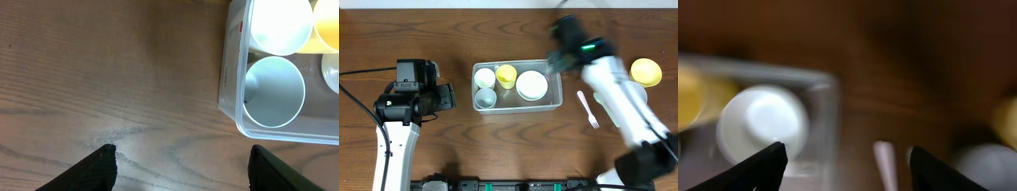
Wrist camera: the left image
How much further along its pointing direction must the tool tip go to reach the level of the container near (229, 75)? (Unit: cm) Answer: 15.8
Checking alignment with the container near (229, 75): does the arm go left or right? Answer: right
